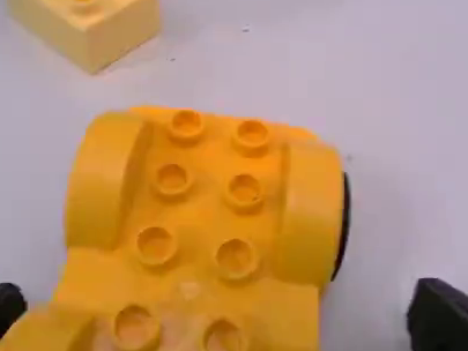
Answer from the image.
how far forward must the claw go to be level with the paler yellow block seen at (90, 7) 0.078 metres
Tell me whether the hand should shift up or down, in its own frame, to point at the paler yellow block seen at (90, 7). up
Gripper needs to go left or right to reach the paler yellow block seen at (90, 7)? left
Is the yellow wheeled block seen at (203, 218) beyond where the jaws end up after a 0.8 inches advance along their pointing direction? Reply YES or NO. NO
